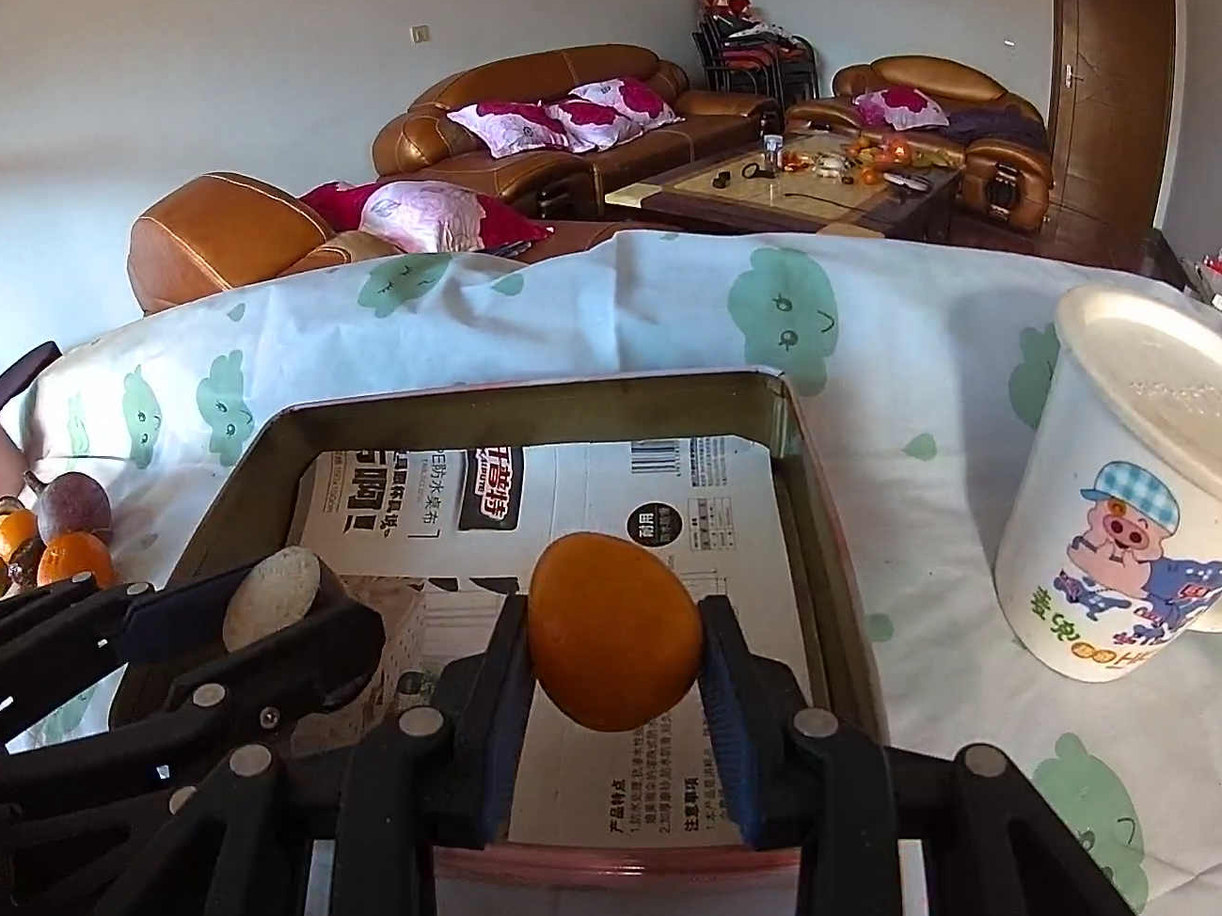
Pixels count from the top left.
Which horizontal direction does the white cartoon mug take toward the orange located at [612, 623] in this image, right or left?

left

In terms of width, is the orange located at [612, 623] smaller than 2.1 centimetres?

no

